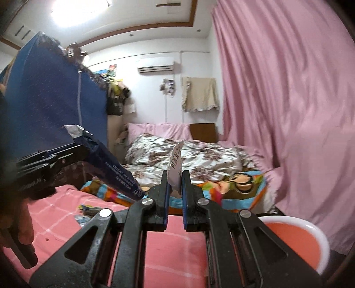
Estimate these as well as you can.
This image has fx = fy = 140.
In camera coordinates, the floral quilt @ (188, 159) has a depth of 1.08 m.
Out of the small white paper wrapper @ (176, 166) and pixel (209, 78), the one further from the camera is pixel (209, 78).
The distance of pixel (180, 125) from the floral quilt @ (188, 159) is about 1.65 m.
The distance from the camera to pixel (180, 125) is 2.67 m.
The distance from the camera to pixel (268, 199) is 0.53 m.
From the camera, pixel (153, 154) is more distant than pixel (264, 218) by 1.03 m.
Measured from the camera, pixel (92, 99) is 1.49 m away.
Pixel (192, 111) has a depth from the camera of 2.67 m.
